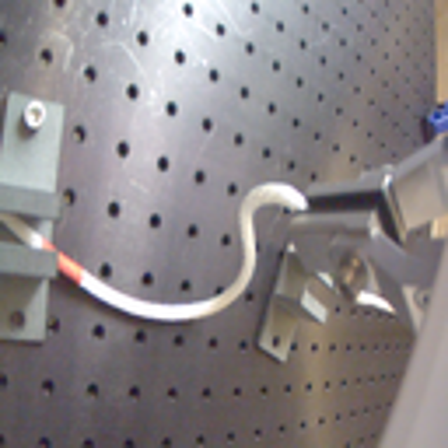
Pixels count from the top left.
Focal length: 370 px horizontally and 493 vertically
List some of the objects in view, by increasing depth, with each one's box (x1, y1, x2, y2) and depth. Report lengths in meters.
metal bracket: [0, 242, 56, 280]; 0.133 m
metal bracket: [0, 186, 63, 220]; 0.140 m
gray mounting bracket: [0, 91, 63, 343]; 0.157 m
gray mounting bracket: [259, 248, 329, 360]; 0.237 m

